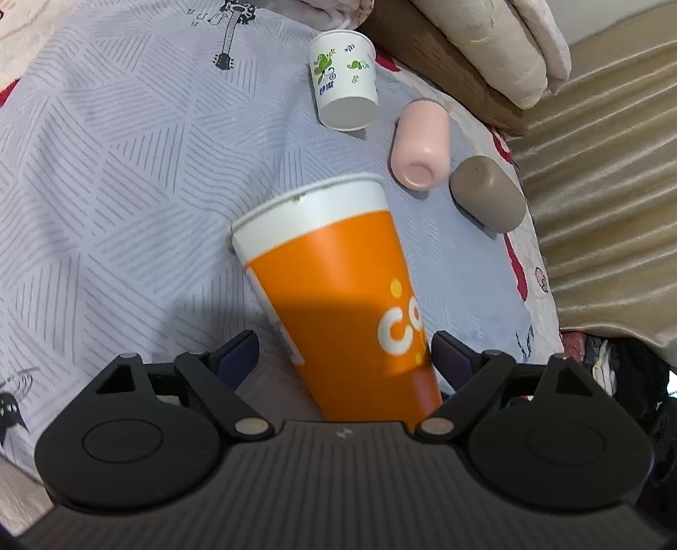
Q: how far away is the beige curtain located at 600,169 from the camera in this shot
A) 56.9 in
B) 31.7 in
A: B
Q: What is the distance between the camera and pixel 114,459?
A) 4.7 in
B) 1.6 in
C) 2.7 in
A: B
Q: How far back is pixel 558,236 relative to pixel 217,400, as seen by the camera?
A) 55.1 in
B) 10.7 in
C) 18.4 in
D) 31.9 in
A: D
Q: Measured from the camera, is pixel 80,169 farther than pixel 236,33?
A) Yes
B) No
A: B
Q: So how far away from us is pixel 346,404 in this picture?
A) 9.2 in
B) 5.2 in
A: B
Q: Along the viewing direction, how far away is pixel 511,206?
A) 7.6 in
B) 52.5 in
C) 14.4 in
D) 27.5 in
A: C
